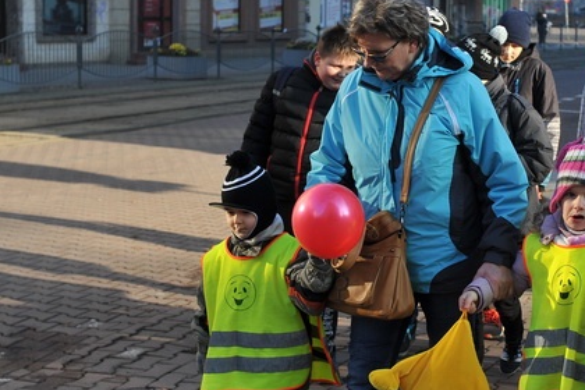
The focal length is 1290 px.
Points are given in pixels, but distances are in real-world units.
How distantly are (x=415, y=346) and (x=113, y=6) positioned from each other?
28.2 metres

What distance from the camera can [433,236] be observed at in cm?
451

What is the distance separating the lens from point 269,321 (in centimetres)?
468

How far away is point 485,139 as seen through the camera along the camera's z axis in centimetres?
450

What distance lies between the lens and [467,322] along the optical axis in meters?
4.22

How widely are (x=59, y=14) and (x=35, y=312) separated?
2592cm

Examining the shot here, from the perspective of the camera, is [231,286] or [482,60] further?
[482,60]

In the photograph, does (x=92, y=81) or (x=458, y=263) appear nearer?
(x=458, y=263)

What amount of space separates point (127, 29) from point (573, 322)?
30.3 m

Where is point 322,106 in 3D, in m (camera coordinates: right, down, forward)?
(0.15, -0.44, 6.42)

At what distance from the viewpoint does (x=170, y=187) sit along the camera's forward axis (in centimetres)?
1360

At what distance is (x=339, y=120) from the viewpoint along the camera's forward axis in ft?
15.5

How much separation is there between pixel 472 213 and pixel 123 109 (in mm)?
18799

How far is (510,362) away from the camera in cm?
679

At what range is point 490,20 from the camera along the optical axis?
57552mm

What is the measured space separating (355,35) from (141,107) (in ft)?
62.7

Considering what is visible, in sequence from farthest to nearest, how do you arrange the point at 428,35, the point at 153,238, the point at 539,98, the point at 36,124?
the point at 36,124 > the point at 153,238 > the point at 539,98 > the point at 428,35

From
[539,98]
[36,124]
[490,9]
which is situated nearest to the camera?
[539,98]

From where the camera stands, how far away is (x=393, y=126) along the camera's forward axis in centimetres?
452

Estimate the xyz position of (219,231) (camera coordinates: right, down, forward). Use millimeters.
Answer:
(-612, 312, 10997)

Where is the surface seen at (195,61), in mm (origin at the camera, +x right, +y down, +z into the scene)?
(-2465, -3417, 33400)

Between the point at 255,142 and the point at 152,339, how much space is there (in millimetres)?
1530

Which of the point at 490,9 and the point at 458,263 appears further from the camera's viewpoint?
the point at 490,9
